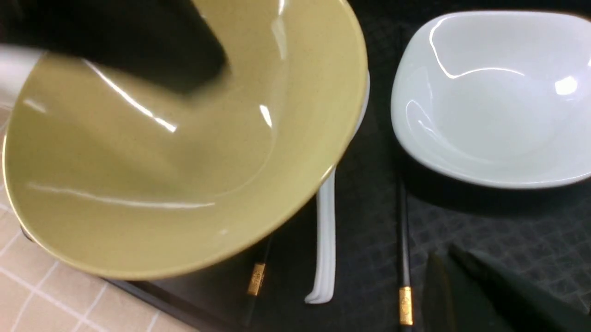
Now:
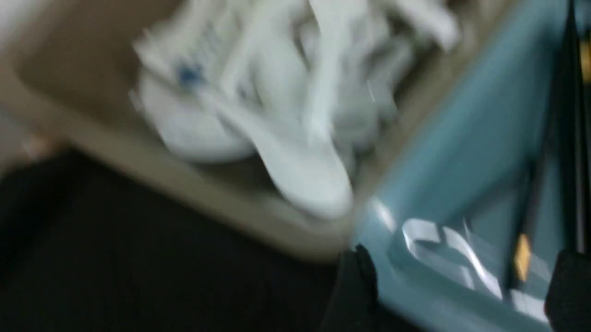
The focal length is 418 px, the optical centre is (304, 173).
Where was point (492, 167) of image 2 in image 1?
out of view
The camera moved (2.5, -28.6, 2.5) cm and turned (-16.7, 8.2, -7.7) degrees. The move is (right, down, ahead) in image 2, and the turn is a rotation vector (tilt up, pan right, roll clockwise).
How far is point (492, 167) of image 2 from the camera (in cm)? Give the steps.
Match in image 1: out of view, so can't triangulate
Estimated depth ≈ 26.7 cm
